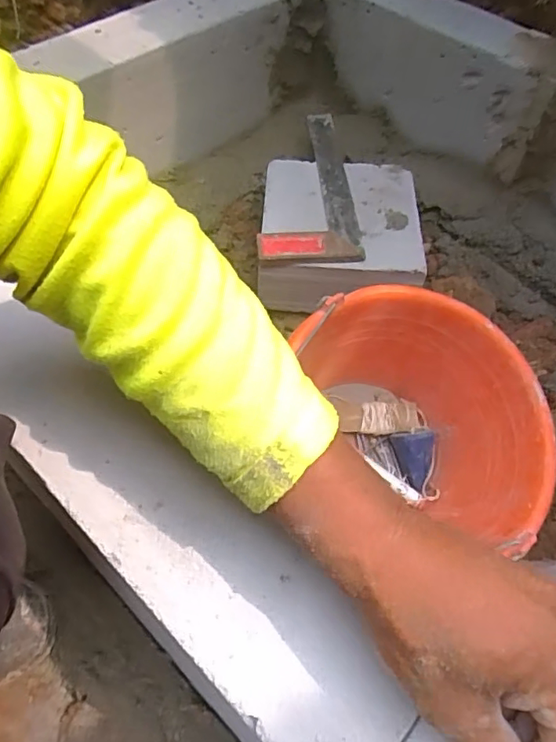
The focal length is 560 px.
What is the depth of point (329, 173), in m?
0.730
